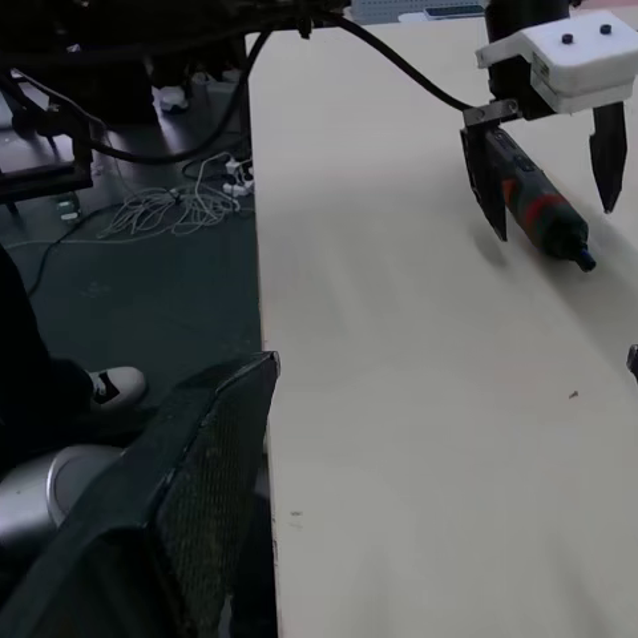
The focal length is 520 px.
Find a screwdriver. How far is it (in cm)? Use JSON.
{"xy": [558, 231], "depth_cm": 33.7}
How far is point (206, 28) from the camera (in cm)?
26.7
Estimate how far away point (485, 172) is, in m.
0.346
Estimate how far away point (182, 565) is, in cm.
6.2
